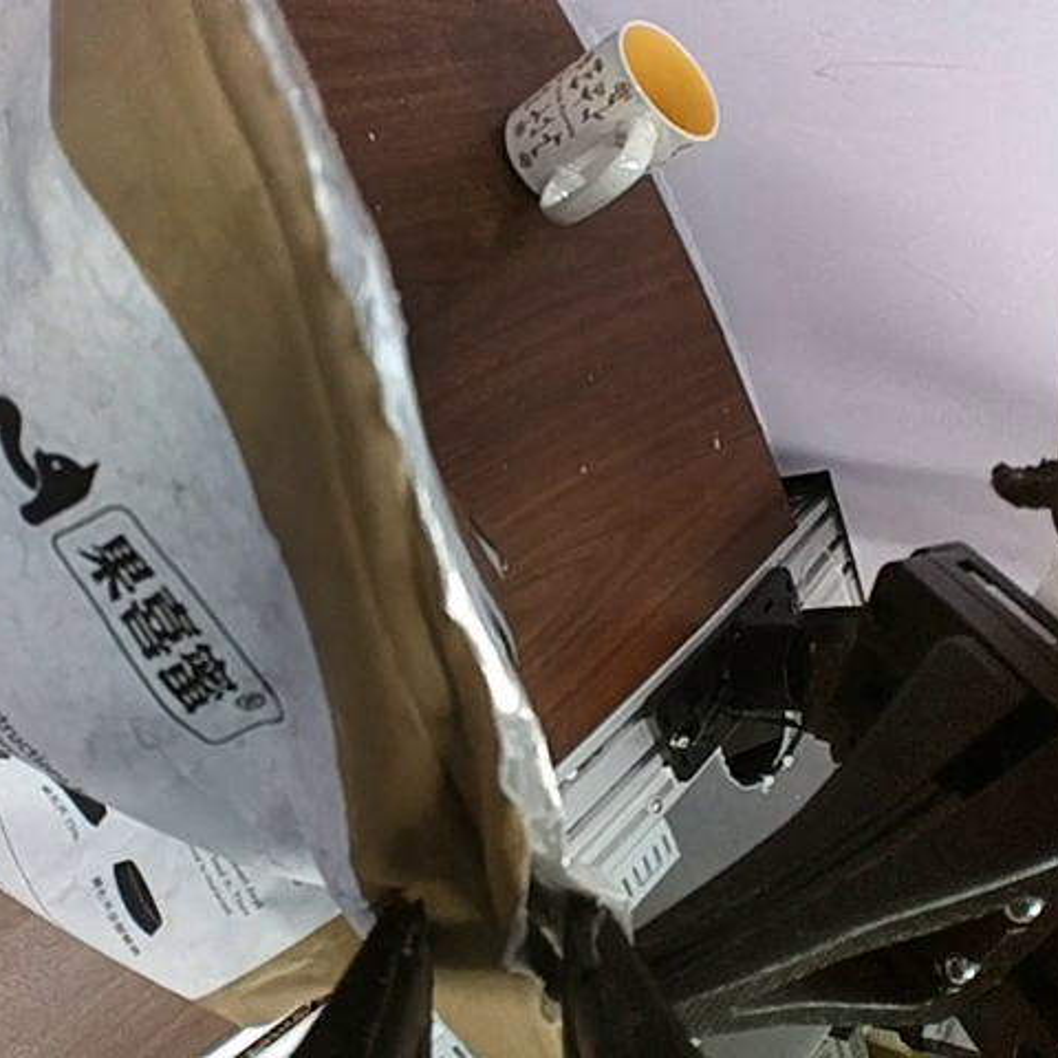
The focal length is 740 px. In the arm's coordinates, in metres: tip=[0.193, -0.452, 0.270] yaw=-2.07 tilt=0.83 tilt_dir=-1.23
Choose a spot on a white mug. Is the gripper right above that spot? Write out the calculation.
White mug: pixel (631, 104)
Where the gripper would land: (499, 936)
Offset right in the image ≈ 0.190 m
Offset up in the image ≈ 0.345 m
Image right, in the arm's axes = (cos(yaw), sin(yaw)) = (cos(-2.07), sin(-2.07)) = (-0.479, -0.878)
Image up, in the arm's axes = (-sin(yaw), cos(yaw)) = (0.878, -0.479)
Move = offset right · image right + offset up · image up = 0.190 · (-0.479, -0.878) + 0.345 · (0.878, -0.479) = (0.212, -0.332) m
Goal = tip + move = (0.193, -0.452) + (0.212, -0.332) = (0.405, -0.784) m
Distance to move = √(0.212² + (-0.332)²) = 0.394 m
Lined up (within 0.02 m)? 0.394 ≥ 0.02, so no
